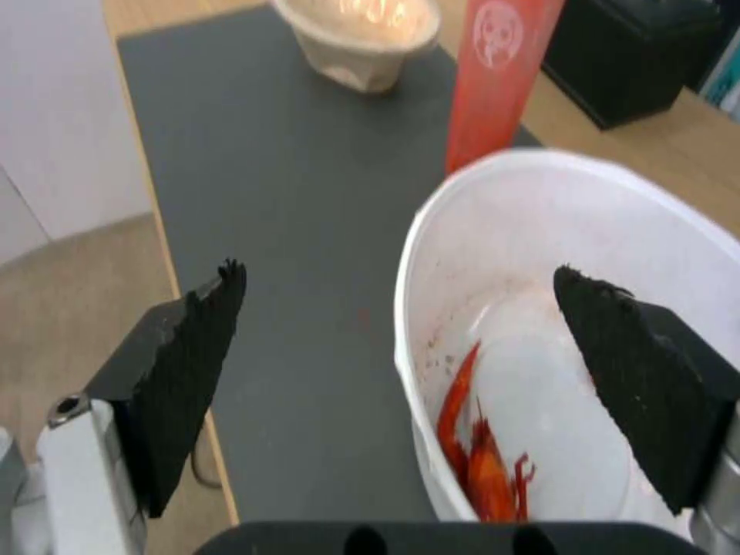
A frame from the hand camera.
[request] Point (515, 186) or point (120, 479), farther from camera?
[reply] The farther one is point (515, 186).
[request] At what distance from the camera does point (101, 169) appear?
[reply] That's 121.4cm.
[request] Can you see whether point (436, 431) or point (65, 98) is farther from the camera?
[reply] Point (65, 98) is further.
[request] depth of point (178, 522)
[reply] I'd estimate 86.6cm.
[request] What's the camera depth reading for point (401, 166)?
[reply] Depth: 39.5cm.
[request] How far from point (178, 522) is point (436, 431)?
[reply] Close to 86.0cm.
